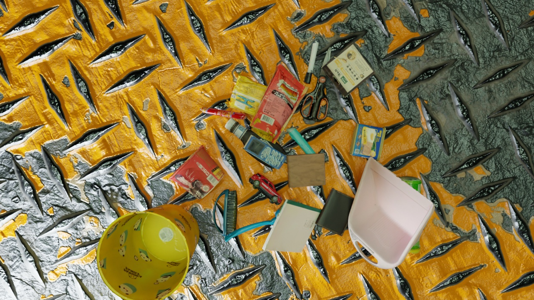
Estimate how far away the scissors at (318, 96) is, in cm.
115.2
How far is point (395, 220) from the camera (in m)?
0.980
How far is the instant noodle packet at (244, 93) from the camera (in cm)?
114.7
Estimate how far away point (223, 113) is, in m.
1.138
